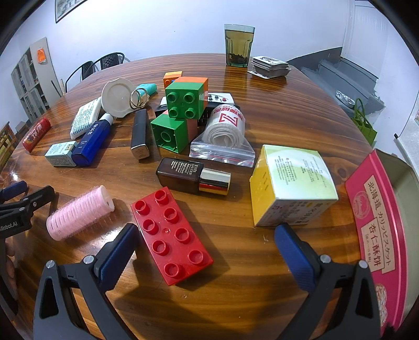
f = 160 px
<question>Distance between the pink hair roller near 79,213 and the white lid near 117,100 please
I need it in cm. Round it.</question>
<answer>18 cm</answer>
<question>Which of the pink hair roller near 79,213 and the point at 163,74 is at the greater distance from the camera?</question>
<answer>the point at 163,74</answer>
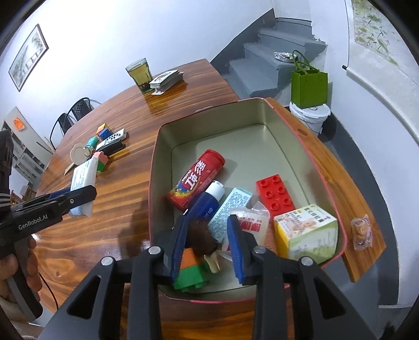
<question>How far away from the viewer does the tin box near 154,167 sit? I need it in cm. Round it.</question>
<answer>20 cm</answer>
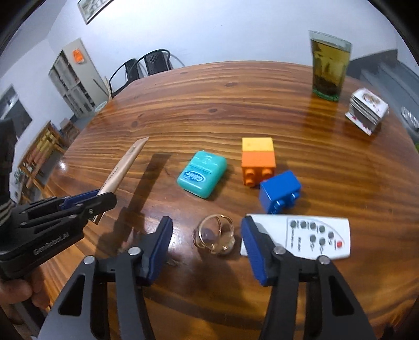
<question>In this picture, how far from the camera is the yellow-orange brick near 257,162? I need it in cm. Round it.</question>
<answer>14 cm</answer>
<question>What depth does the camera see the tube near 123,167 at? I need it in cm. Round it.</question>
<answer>17 cm</answer>
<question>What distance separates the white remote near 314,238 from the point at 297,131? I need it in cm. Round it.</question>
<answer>15 cm</answer>
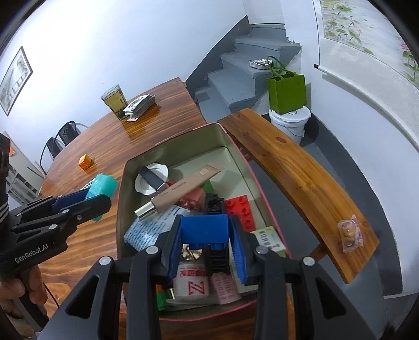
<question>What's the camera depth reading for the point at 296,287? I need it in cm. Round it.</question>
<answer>5 cm</answer>
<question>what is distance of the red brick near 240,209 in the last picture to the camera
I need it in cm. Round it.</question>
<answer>19 cm</answer>
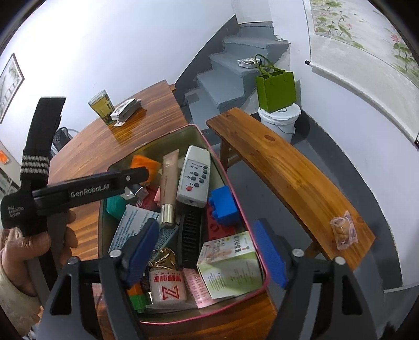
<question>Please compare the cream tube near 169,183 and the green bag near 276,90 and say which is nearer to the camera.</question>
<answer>the cream tube</answer>
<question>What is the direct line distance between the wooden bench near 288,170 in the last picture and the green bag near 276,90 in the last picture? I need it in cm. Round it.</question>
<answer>64 cm</answer>
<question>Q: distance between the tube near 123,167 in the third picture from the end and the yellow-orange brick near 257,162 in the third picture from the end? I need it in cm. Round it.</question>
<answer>15 cm</answer>
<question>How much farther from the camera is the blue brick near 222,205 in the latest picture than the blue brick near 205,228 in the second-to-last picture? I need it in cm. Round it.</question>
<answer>5 cm</answer>
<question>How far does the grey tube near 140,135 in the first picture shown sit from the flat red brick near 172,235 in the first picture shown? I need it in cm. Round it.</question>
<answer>11 cm</answer>
